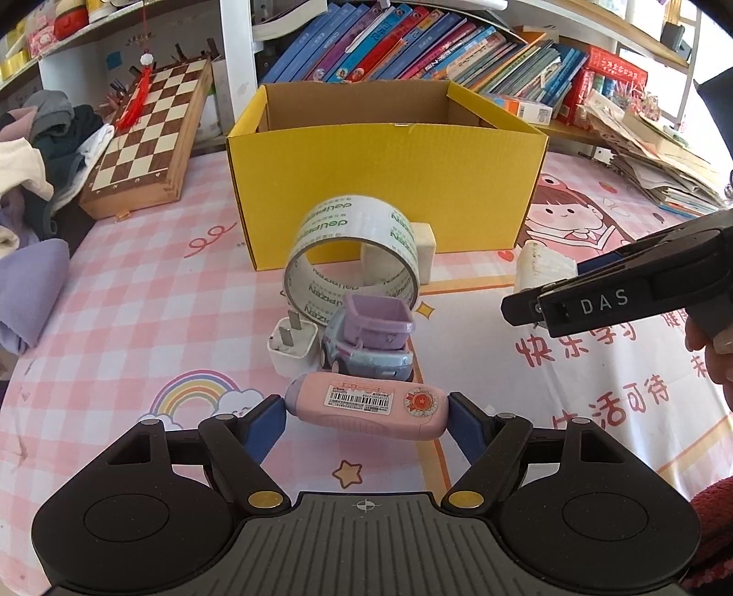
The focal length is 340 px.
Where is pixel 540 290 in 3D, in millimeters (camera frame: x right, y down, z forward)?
(88, -14, 159)

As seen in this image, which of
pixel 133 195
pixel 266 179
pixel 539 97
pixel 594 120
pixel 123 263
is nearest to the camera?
pixel 266 179

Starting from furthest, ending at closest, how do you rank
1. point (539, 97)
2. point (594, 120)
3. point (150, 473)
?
1. point (539, 97)
2. point (594, 120)
3. point (150, 473)

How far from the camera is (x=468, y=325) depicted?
24.4cm

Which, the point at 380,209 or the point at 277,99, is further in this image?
the point at 277,99

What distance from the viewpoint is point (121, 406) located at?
188mm

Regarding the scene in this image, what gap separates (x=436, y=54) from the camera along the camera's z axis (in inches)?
18.00

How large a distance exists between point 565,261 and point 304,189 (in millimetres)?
188

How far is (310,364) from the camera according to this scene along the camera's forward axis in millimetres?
200

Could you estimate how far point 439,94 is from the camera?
36.3 cm

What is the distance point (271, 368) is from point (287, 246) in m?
0.101

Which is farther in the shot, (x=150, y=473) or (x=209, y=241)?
(x=209, y=241)

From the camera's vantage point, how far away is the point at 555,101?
0.530 meters

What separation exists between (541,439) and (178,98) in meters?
0.549

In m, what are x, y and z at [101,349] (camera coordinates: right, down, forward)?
(-0.218, 0.026, 0.218)

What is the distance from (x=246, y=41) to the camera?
345 millimetres

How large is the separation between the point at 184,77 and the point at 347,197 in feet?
1.449

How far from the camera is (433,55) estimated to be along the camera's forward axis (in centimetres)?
45.9

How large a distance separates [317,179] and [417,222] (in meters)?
0.087

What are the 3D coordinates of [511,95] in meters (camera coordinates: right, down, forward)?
(0.278, -0.429, 0.520)

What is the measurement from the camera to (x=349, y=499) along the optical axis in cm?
6.1

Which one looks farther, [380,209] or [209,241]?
[209,241]

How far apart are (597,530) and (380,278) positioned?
0.700ft
